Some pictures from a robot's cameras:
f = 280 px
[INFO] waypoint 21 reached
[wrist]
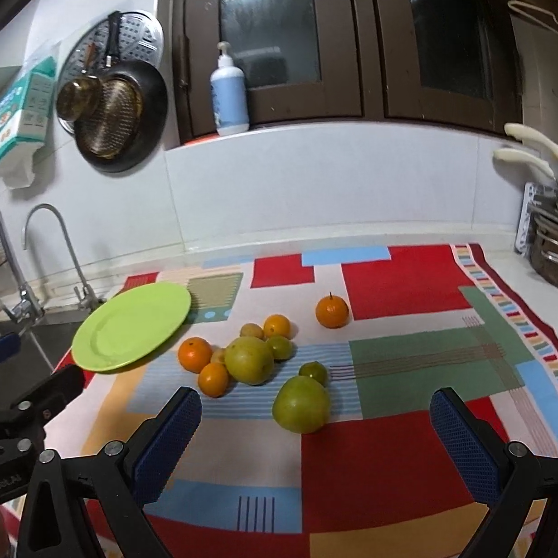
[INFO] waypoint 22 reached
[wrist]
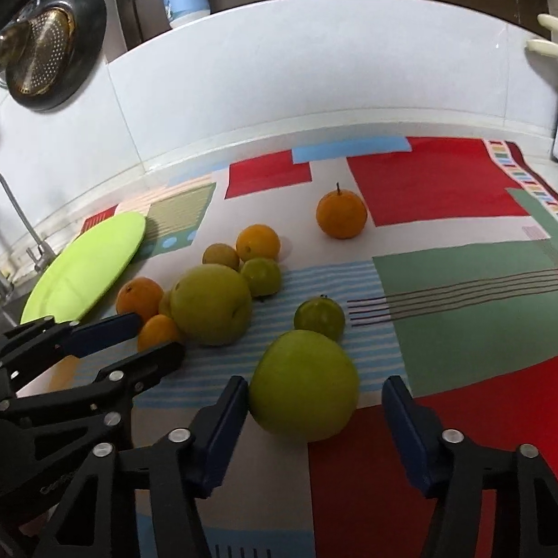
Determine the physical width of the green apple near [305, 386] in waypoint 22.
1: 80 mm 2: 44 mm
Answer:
2: 44 mm
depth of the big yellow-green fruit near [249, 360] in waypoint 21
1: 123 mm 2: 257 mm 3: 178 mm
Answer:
2: 257 mm
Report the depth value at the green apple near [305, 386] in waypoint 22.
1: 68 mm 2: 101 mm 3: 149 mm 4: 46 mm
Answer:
2: 101 mm
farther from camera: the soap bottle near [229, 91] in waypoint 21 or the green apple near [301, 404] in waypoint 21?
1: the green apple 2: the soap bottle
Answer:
2: the soap bottle
